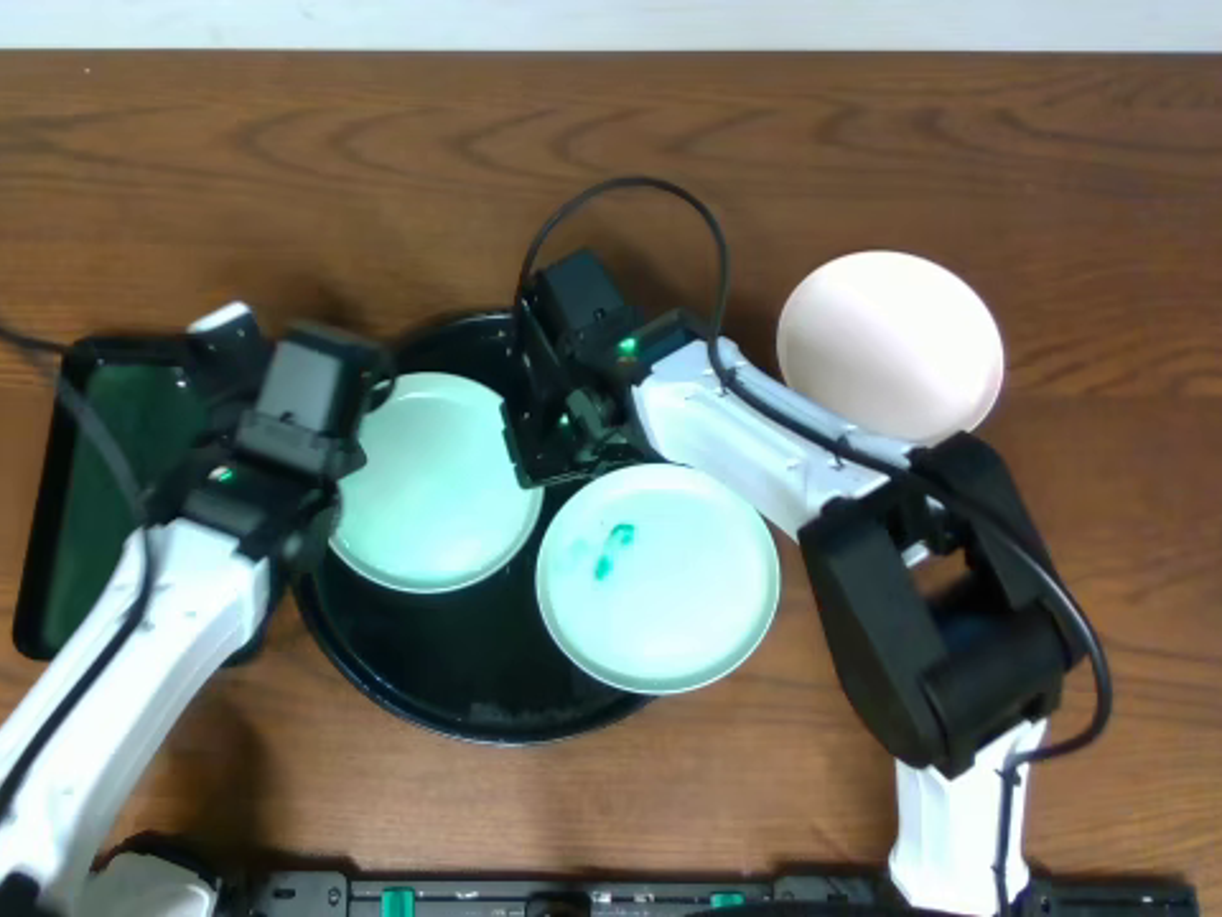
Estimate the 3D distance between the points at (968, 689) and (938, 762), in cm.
3.5
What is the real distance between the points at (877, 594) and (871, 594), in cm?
0.2
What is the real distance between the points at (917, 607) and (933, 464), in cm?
6.5
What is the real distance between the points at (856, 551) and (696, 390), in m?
0.164
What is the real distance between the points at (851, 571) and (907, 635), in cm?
3.8
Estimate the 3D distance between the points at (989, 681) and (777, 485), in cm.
12.8
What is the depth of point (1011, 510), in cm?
50.3
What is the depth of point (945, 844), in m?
0.603
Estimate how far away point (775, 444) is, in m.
0.571
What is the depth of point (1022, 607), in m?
0.505
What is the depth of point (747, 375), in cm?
62.6
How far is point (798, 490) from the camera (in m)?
0.543
